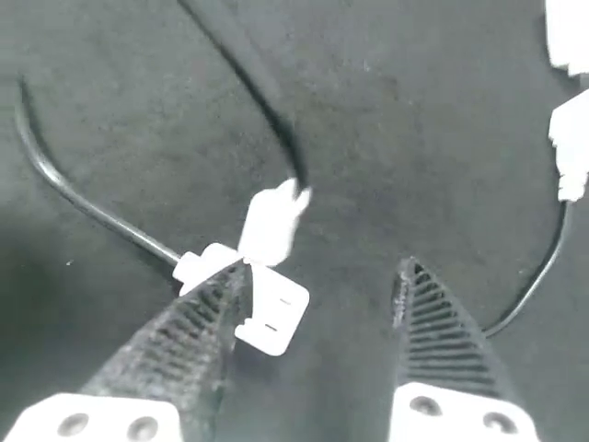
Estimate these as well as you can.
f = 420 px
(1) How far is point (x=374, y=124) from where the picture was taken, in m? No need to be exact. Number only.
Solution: 0.23
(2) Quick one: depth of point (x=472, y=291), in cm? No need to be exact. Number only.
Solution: 21
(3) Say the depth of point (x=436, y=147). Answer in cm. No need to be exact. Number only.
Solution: 23
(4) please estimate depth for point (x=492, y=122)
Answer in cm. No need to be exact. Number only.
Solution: 24
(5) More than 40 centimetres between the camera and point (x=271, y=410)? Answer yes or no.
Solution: No.
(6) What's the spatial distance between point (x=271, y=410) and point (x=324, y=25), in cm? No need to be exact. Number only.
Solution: 21
